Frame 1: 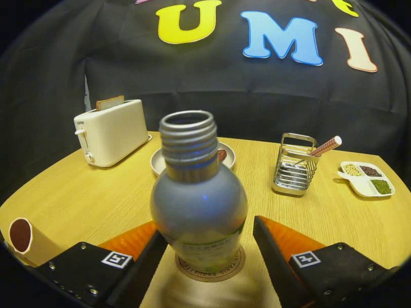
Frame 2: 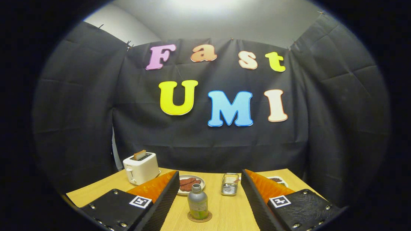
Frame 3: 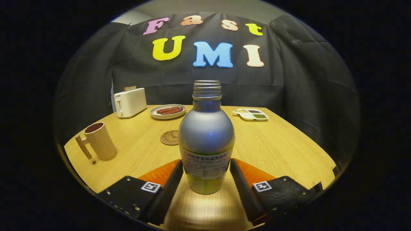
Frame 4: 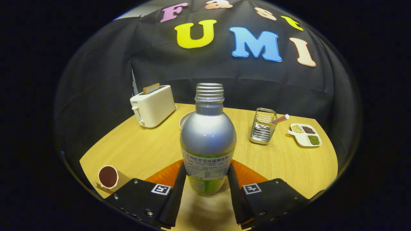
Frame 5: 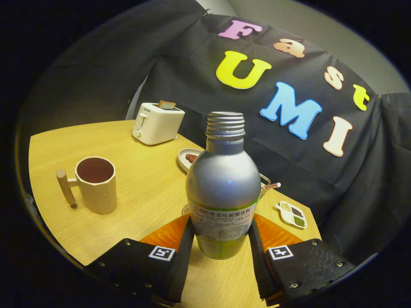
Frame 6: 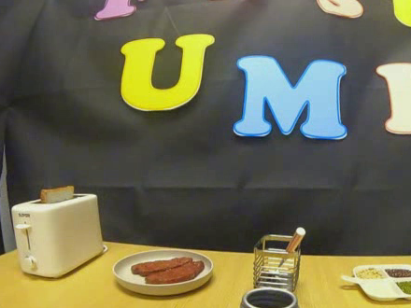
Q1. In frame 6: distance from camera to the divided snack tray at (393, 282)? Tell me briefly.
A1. About 397 millimetres from the camera.

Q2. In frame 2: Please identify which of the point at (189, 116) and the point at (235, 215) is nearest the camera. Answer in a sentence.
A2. The closer one is the point at (235, 215).

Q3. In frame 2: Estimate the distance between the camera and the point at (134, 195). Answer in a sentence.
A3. It's 63 millimetres away.

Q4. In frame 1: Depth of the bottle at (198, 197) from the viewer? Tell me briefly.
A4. Maybe 77 millimetres.

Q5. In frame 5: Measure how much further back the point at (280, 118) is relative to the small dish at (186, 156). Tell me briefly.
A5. Around 115 millimetres, I think.

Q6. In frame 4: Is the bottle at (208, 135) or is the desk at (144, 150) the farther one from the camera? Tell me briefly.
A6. Probably the desk.

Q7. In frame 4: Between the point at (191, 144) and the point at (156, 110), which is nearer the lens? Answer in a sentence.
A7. The point at (191, 144) is closer.

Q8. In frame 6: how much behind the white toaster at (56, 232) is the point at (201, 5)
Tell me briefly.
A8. Around 418 millimetres deeper.

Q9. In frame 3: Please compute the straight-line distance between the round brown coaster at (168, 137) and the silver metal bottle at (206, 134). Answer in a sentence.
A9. I get 241 millimetres.

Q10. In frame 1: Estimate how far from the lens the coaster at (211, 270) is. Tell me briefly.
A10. 131 millimetres, roughly.

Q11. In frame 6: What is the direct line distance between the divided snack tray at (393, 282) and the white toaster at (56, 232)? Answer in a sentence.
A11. I get 644 millimetres.

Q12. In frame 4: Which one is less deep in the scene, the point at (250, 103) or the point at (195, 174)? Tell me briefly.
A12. Looks like the point at (195, 174).

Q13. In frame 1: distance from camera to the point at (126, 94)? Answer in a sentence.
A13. I'd say 717 millimetres.

